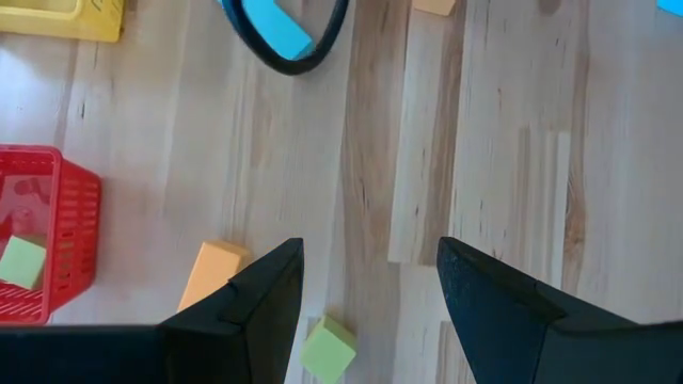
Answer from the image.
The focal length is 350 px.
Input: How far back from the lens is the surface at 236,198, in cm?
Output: 27.0
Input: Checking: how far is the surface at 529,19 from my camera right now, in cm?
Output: 27.3
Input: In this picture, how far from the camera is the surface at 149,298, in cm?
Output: 26.7
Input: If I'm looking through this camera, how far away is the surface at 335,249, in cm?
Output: 26.7
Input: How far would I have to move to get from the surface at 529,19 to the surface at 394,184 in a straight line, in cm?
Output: 17.1
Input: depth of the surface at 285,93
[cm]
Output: 27.4
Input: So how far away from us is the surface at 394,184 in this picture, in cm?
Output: 26.8
